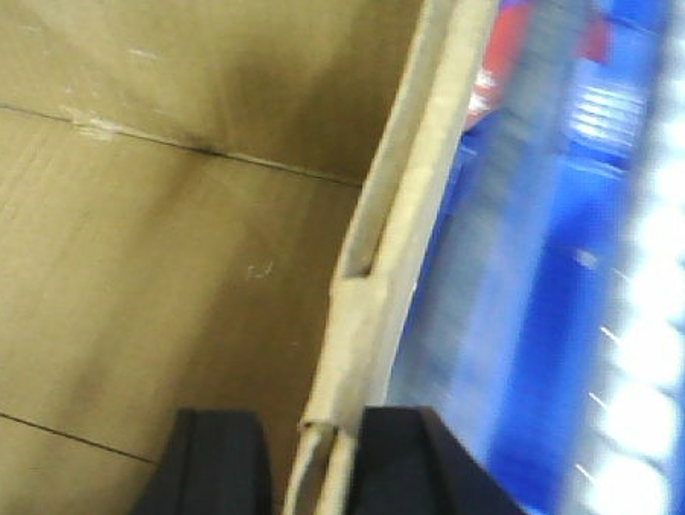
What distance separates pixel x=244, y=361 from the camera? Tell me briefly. Its depth is about 31.1 centimeters.
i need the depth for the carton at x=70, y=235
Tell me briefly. I'd say 34.2 centimeters.
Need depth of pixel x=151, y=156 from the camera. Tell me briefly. The camera is 36.1 centimeters from pixel x=151, y=156.
